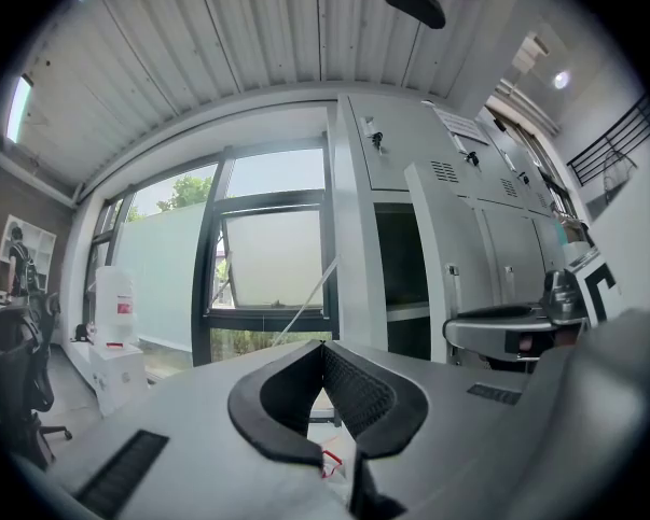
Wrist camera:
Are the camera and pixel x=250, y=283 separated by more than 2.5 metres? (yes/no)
No.

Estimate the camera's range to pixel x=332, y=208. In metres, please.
Maybe 1.064 metres.

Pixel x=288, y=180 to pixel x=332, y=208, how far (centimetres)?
Just about 53.6 centimetres.

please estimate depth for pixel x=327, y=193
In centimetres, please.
109.0 centimetres.

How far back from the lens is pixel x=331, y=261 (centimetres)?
Looks like 101.4 centimetres.

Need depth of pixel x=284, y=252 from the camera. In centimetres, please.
That's 121.4 centimetres.

